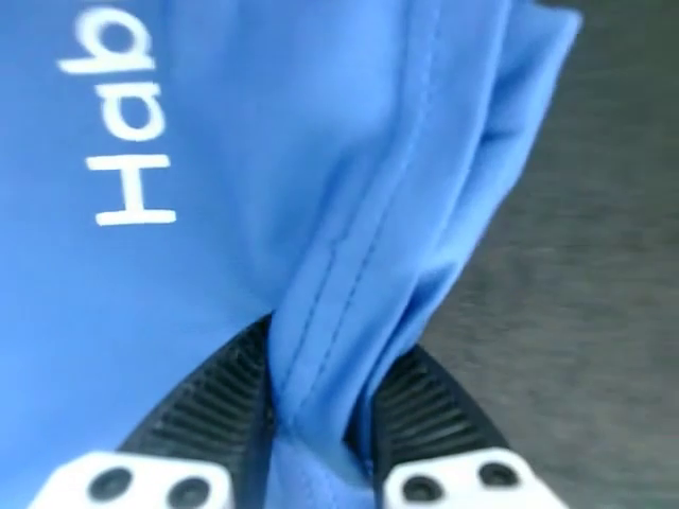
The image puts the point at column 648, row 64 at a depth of 12.4cm.
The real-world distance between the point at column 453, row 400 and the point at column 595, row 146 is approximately 8.3cm.
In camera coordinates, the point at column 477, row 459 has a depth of 8.0cm.
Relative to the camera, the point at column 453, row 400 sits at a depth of 9.5cm.
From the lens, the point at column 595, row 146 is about 13.2cm away.
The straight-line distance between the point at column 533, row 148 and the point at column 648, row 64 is 3.5cm.
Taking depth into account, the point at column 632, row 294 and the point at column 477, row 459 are 9.6cm apart.
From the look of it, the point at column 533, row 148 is 13.3cm from the camera.
